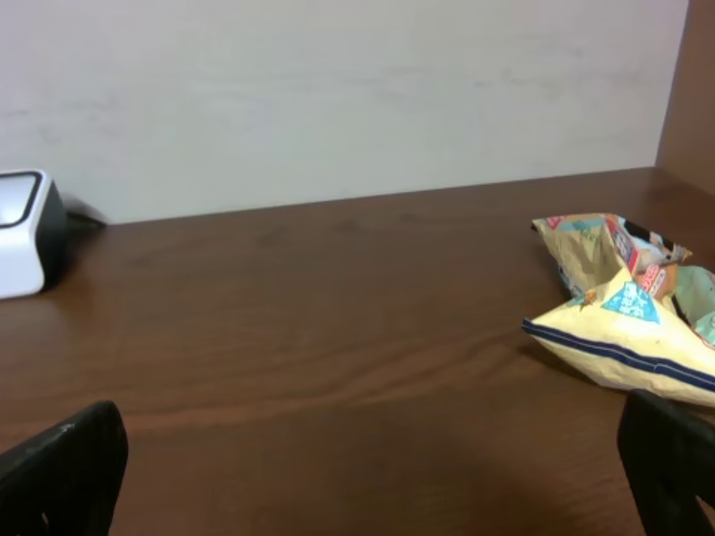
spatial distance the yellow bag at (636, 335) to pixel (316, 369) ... 20.7 centimeters
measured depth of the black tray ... not in view
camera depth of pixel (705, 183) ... 58.3 centimeters
